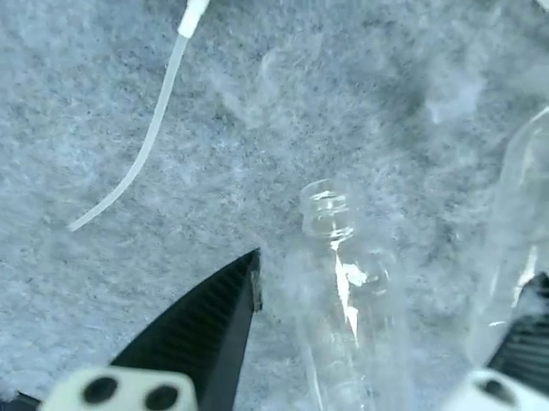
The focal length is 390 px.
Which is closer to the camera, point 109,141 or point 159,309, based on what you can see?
point 109,141

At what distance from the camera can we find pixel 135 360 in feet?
0.27

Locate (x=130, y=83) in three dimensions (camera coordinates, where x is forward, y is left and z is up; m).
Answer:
(0.131, 0.048, 0.041)

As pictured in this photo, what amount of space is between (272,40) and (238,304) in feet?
0.27

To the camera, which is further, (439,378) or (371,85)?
(439,378)

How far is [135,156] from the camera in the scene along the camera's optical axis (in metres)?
0.14

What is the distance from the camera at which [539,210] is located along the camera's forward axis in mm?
141

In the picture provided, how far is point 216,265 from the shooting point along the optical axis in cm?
16.1

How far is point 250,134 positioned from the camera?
0.14 metres

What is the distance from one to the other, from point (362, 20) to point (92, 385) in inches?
4.67

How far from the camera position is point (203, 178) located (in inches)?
5.70

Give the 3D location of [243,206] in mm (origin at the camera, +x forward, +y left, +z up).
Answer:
(149, 12, -1)

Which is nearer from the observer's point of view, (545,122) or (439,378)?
(545,122)

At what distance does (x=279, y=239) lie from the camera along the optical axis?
0.15 m

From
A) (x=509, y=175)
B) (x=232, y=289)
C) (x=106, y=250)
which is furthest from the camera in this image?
(x=106, y=250)

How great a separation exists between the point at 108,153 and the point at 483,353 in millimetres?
179

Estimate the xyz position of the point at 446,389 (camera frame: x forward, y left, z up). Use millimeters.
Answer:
(184, -82, -88)

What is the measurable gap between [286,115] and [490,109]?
67 mm

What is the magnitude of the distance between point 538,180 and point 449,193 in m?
0.03

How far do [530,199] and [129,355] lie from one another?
14.0cm

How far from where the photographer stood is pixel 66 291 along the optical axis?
174 millimetres

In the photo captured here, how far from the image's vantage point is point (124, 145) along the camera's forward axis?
0.463ft

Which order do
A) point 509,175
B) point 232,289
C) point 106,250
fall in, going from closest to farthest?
point 232,289 → point 509,175 → point 106,250
